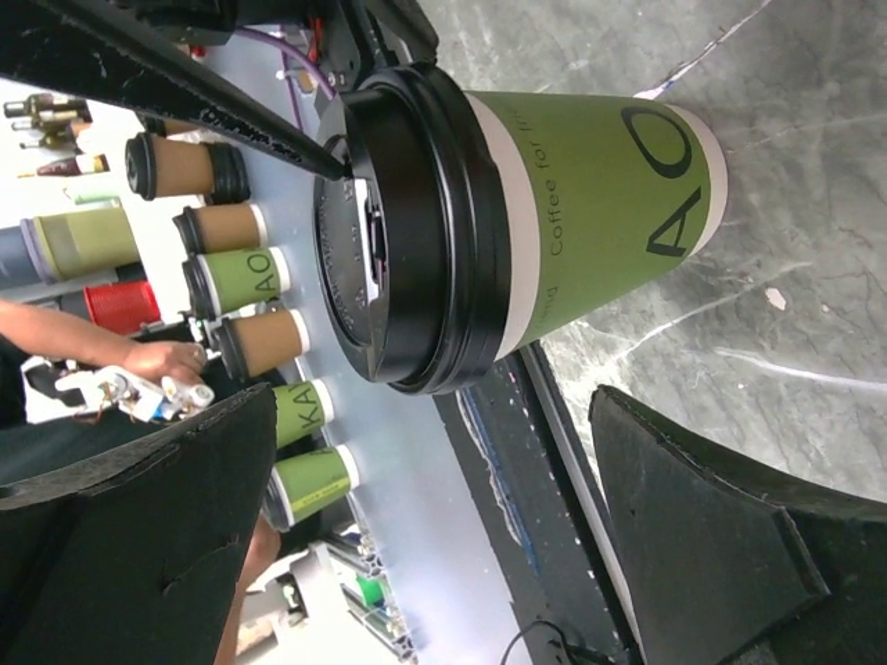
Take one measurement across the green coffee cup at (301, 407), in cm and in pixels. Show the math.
Actual size ≈ 6.7 cm
Opposite edges: (298, 383), (306, 433)
Size in the image = sqrt((306 - 298)^2 + (433 - 383)^2) = 51 px
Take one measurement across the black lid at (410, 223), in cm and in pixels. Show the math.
Actual size ≈ 8.1 cm
Opposite edges: (391, 69), (432, 392)
Size in the image = sqrt((432 - 391)^2 + (392 - 69)^2) = 326 px
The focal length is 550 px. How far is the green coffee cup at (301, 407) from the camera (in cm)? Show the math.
Depth = focal length * actual size / size in the image = 550 * 6.7 / 51 = 72.3 cm
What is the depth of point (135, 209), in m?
2.052
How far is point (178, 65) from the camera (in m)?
0.107
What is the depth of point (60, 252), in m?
2.016
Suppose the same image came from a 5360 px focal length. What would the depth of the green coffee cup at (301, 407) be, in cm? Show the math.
Depth = focal length * actual size / size in the image = 5360 * 6.7 / 51 = 704.2 cm
